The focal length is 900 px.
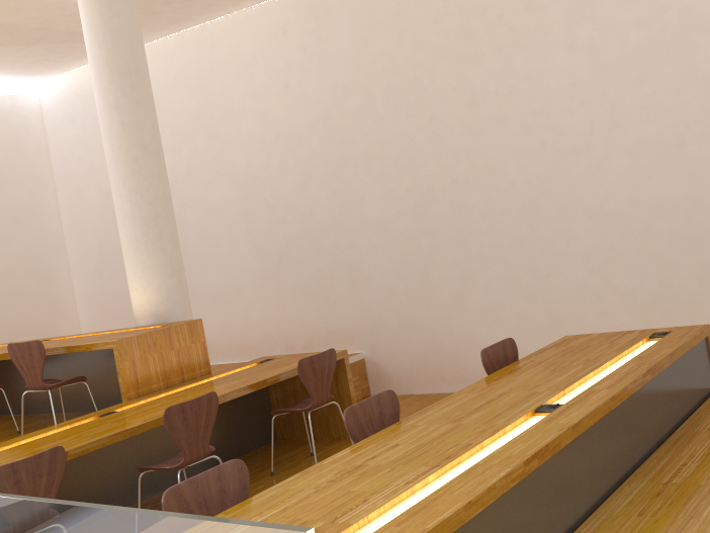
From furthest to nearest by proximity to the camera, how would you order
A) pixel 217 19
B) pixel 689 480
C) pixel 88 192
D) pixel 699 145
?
pixel 88 192, pixel 217 19, pixel 699 145, pixel 689 480

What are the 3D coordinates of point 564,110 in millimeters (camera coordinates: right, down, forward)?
(1470, -1094, 6330)

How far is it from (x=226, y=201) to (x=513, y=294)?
2.92 metres

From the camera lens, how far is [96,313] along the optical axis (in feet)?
31.1

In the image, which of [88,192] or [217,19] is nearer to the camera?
[217,19]

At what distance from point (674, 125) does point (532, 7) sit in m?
1.30

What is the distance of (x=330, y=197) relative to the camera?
757 cm

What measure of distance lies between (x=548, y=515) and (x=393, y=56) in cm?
483

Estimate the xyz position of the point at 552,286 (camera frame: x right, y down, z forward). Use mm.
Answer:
(1425, 144, 6561)

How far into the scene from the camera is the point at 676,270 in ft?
19.9

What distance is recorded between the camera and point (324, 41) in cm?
739

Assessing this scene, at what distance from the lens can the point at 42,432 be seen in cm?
486

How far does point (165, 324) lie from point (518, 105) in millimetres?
2970

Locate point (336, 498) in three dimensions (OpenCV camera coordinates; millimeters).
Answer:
(-57, 689, 2700)

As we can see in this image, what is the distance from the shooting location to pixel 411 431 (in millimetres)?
3393

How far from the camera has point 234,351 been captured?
27.6 ft

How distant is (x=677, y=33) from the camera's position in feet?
19.2

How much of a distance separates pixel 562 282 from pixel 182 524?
4767 millimetres

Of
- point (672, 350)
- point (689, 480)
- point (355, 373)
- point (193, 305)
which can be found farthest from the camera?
point (193, 305)

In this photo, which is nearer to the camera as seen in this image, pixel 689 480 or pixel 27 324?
pixel 689 480

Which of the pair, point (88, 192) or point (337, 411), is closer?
point (337, 411)

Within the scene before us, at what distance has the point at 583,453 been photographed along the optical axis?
3.16 meters

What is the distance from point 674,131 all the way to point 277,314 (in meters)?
3.74
